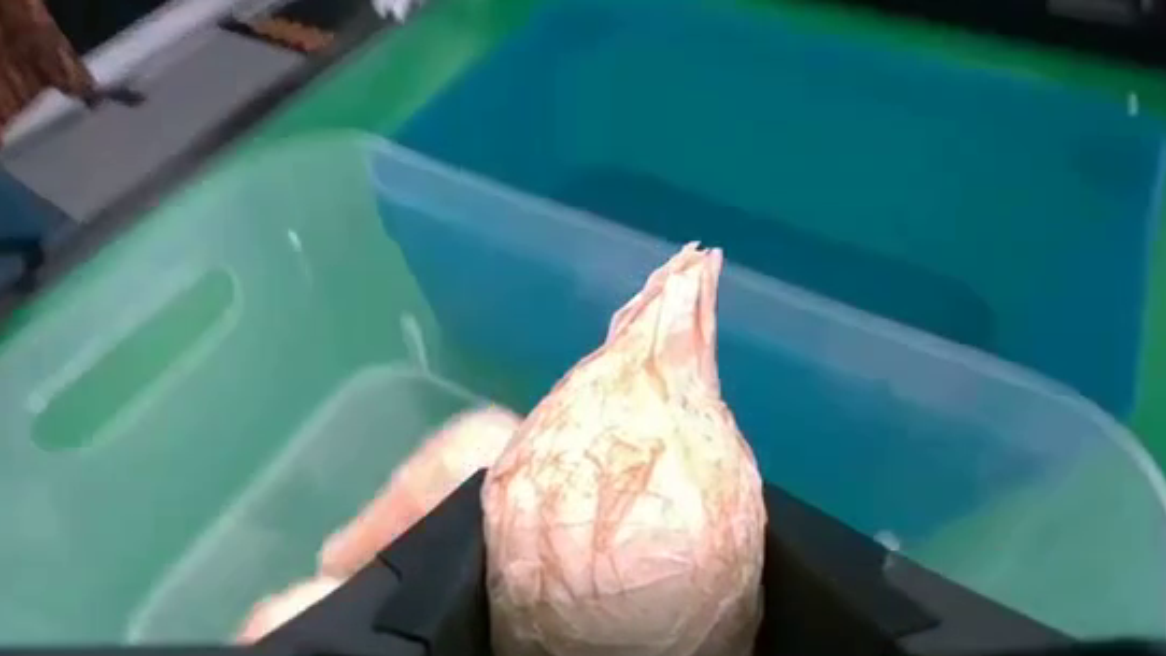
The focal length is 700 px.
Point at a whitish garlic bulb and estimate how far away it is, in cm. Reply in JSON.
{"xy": [622, 493], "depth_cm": 7.8}
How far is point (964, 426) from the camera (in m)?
0.14
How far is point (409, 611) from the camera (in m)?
0.06
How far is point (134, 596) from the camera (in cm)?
18.8
